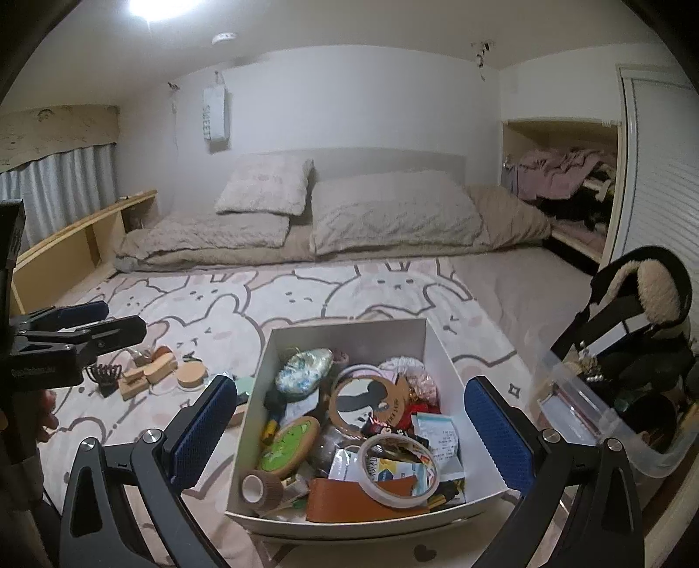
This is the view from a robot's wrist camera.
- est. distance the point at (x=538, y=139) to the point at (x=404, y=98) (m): 0.820
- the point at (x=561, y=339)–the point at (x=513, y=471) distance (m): 0.313
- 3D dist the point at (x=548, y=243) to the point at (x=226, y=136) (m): 1.594
